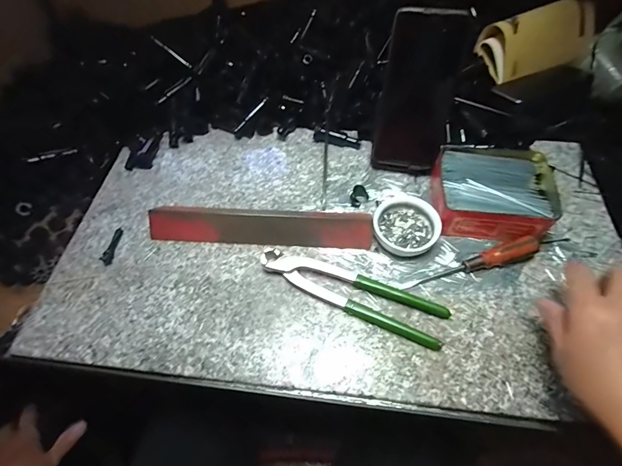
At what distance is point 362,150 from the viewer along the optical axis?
485mm

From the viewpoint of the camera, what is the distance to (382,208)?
396mm

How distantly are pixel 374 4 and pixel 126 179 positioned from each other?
1.388 feet

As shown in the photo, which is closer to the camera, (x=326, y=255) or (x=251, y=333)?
(x=251, y=333)

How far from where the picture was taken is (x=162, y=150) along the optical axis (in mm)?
510

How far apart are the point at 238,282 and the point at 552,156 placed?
1.473 feet

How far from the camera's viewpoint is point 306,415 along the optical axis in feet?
2.82

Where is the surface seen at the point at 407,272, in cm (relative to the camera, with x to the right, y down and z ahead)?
(10.7, 4.4, 38.1)

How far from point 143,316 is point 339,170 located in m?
0.30

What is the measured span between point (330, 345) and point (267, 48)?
446 mm

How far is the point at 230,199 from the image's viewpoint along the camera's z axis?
1.470ft

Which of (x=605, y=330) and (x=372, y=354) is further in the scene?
(x=372, y=354)

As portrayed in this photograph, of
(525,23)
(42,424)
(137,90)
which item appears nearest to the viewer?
(525,23)

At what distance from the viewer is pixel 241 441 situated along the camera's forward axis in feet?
2.67

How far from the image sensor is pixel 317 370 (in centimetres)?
33.0

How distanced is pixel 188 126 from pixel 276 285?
0.28 m

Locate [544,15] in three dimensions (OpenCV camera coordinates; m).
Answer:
(0.314, -0.293, 0.463)

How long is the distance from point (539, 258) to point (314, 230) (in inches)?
10.06

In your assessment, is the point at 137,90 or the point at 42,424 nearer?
the point at 137,90

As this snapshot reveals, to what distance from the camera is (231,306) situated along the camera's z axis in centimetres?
36.8

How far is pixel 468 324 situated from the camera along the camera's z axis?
348 mm

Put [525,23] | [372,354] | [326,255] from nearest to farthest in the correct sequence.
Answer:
[372,354] → [326,255] → [525,23]

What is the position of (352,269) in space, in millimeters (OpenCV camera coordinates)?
(46, 42, 387)
